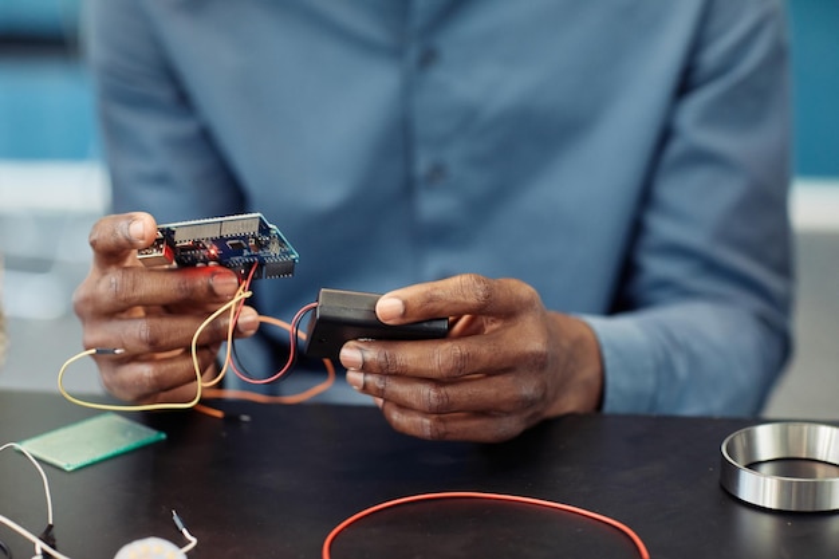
Need depth of the orange wire at (276, 398) from the camera.
(A) 9.9 inches
(B) 5.5 inches
(C) 32.8 inches
(D) 18.0 inches
-> C
At what distance from the camera does the yellow wire at (195, 365) appear?
(A) 28.2 inches
(B) 19.3 inches
-> A
Depth-wise, which is further back, the spot at (575, 385) or the spot at (550, 54)?
(A) the spot at (575, 385)
(B) the spot at (550, 54)
-> B
Please give distance of the spot at (550, 54) from the yellow wire at (195, 365).
(A) 12.0 inches
(B) 5.9 inches
-> A
camera to the spot at (639, 66) distance pls
(A) 9.4 inches
(B) 18.4 inches
(C) 36.0 inches
(D) 70.5 inches
-> C
Distance of the spot at (489, 7) from the lens?
(A) 13.1 inches
(B) 36.1 inches
(C) 21.8 inches
(D) 7.9 inches
-> B
what's the real distance the spot at (489, 7) to the orange wire at (276, 398)
(A) 9.8 inches
(B) 4.3 inches
(C) 14.9 inches
(D) 6.5 inches
-> A
